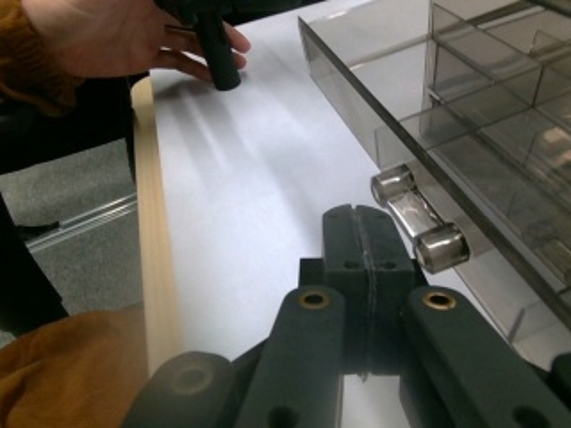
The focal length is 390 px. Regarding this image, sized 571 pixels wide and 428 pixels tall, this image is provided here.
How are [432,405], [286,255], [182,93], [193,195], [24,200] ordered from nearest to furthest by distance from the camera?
1. [432,405]
2. [286,255]
3. [193,195]
4. [182,93]
5. [24,200]

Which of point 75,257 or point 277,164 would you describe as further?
point 75,257

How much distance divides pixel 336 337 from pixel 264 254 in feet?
0.51

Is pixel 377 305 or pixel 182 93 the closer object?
pixel 377 305

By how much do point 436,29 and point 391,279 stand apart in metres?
0.17

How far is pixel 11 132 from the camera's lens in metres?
0.31

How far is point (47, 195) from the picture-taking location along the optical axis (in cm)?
152.2

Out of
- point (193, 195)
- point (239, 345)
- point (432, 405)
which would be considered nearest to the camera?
point (432, 405)

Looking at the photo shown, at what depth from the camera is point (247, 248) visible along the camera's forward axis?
220 mm

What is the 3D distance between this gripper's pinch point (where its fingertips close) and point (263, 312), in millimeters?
94

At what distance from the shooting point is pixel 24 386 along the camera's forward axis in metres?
0.30

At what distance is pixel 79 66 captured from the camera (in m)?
0.32

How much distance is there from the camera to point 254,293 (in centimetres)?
19.9

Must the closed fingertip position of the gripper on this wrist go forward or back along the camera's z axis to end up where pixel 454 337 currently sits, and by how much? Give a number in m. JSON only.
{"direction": "back", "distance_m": 0.053}

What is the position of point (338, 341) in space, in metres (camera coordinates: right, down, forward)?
(0.008, 0.020, 0.060)

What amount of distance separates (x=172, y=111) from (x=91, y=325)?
0.681 ft

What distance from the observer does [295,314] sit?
0.220 ft

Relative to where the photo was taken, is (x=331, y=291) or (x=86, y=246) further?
(x=86, y=246)

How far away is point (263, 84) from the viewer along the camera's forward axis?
340 mm

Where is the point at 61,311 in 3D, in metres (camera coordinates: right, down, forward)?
(-0.254, 0.111, 0.465)

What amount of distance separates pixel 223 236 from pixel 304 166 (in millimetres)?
70

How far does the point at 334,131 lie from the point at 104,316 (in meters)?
0.26

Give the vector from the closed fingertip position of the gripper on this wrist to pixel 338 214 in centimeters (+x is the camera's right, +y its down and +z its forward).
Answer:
(-0.4, -0.6, -0.3)

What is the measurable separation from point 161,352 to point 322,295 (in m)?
0.16

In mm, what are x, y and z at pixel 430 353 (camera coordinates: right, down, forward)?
(23, 22, 59)

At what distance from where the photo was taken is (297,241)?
21.5cm

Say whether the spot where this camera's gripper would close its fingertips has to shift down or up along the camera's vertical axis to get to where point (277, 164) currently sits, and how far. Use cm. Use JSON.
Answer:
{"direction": "up", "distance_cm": 3.9}
